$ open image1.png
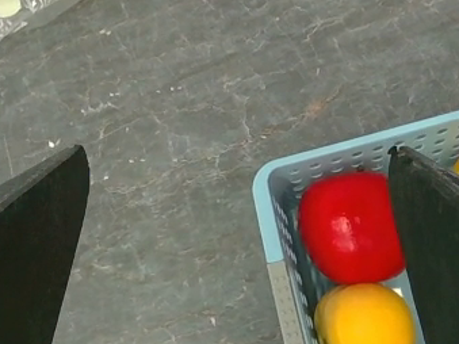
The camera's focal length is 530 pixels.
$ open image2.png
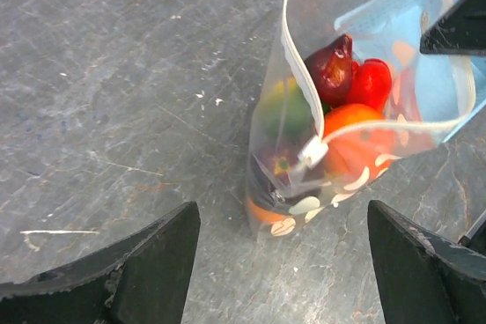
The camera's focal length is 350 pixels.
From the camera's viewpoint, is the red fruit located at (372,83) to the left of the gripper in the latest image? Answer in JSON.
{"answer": false}
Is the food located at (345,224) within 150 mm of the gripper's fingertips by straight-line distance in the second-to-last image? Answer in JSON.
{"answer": false}
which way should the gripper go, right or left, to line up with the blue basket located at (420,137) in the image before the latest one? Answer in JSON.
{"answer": "right"}
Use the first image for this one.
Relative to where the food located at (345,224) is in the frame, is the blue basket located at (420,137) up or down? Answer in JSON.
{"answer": "up"}
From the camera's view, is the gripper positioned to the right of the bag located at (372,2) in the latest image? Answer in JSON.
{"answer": false}
